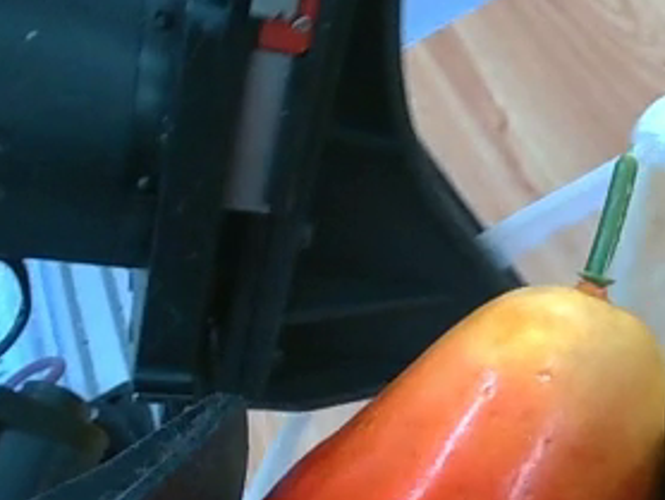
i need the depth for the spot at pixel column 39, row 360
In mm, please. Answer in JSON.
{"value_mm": 669}

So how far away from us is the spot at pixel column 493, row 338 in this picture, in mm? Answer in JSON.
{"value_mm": 125}

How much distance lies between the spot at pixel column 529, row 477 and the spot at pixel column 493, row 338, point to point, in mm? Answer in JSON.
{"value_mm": 21}

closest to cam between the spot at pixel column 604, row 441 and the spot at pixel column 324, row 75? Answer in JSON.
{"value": "spot at pixel column 604, row 441"}

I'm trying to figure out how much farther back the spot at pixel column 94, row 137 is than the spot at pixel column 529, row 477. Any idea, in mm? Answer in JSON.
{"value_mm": 54}

